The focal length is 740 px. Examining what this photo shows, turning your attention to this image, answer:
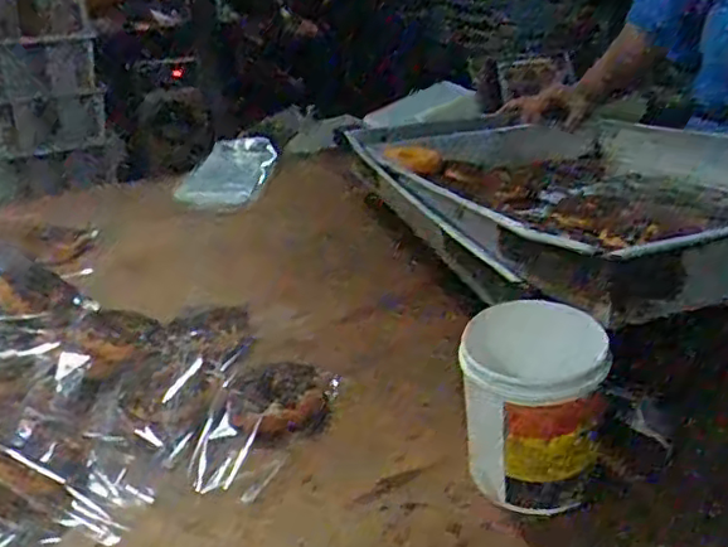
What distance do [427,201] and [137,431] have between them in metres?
0.388

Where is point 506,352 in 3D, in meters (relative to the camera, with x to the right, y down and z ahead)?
(0.104, 0.057, 0.536)

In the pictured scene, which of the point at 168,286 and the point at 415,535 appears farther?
the point at 168,286

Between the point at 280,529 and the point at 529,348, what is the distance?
0.233m

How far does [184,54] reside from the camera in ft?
4.227

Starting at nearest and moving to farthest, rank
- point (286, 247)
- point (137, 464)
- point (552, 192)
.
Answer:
point (137, 464) < point (552, 192) < point (286, 247)

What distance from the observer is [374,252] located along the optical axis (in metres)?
1.156

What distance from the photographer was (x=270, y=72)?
50.24 inches

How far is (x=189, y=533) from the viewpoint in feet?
1.828

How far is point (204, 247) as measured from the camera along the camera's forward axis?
120.7cm

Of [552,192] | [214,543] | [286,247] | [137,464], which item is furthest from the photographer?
[286,247]

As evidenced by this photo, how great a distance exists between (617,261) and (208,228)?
0.786 m

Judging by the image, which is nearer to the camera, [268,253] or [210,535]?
[210,535]

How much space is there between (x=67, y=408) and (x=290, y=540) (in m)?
0.242

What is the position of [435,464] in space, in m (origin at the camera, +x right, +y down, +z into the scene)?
(0.060, 0.161, 0.622)

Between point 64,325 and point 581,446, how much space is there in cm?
49.5

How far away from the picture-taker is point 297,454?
0.632m

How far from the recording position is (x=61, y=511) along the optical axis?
1.814ft

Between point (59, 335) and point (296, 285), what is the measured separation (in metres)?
0.526

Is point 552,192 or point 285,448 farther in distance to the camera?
point 552,192

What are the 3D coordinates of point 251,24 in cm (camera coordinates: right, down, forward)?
(-17.6, -38.9, 115.3)

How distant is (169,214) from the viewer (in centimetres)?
117.7

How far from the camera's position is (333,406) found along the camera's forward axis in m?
0.687
